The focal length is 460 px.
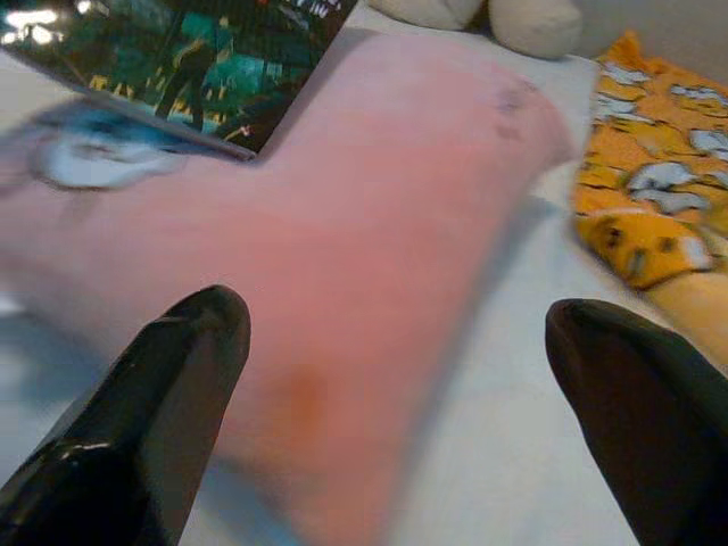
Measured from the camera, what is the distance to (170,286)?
17.3cm

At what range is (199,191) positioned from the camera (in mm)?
197

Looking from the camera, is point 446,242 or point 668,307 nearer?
point 446,242

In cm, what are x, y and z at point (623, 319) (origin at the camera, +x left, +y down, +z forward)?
(-4.6, 0.8, 8.1)

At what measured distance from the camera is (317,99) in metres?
0.246

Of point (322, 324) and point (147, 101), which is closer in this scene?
point (322, 324)

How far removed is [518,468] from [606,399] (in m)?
0.183

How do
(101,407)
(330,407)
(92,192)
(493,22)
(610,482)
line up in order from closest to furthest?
(101,407)
(610,482)
(330,407)
(92,192)
(493,22)

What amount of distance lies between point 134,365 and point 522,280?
1.086 ft

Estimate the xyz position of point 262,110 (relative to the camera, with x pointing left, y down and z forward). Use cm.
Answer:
(5.0, -7.9, 22.9)

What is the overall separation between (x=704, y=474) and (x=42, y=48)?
0.298 metres

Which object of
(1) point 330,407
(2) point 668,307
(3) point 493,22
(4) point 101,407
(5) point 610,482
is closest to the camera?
(4) point 101,407

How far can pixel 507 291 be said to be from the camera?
344mm

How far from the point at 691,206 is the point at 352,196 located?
436 millimetres

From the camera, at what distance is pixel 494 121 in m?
0.280

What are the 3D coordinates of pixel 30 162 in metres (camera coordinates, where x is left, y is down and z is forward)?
(0.147, -0.048, 0.203)

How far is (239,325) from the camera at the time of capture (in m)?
0.099

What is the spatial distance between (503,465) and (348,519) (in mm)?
111

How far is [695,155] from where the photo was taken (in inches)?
24.31

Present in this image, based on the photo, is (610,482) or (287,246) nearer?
(610,482)

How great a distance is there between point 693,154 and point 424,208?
59.3cm

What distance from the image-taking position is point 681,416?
0.209 ft

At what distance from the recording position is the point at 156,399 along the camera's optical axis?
0.062 m
